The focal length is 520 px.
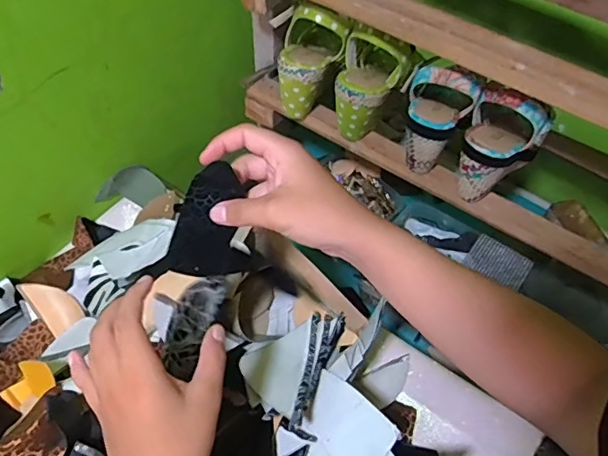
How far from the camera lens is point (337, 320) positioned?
21.69 inches

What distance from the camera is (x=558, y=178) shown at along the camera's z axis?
3.059 ft

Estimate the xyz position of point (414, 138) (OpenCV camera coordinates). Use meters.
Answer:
(0.131, -0.107, 0.617)

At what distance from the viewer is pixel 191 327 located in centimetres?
49.3

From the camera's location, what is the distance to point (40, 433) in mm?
456

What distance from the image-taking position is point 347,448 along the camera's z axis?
0.464 meters

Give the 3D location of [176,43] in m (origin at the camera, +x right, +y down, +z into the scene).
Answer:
(-0.169, -0.243, 0.687)

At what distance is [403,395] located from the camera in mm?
616

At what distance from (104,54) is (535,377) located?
54.8 cm

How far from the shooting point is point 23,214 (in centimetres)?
62.0

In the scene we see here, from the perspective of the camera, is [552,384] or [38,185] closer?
[552,384]

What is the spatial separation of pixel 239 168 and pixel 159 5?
35.8cm

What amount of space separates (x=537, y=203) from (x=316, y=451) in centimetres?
70.9

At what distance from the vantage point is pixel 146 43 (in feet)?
2.100

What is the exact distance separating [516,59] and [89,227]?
560 mm

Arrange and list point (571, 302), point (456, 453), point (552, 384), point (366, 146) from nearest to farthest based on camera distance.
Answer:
point (552, 384) < point (456, 453) < point (366, 146) < point (571, 302)

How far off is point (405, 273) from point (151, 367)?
17.9cm

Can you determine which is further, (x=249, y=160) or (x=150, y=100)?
(x=150, y=100)

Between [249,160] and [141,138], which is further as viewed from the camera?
[141,138]

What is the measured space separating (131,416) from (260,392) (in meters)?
0.168

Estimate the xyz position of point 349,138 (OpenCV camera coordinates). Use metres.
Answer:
(0.060, -0.118, 0.682)

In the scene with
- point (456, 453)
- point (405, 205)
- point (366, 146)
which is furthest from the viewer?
point (405, 205)

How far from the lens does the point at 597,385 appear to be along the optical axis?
340 mm
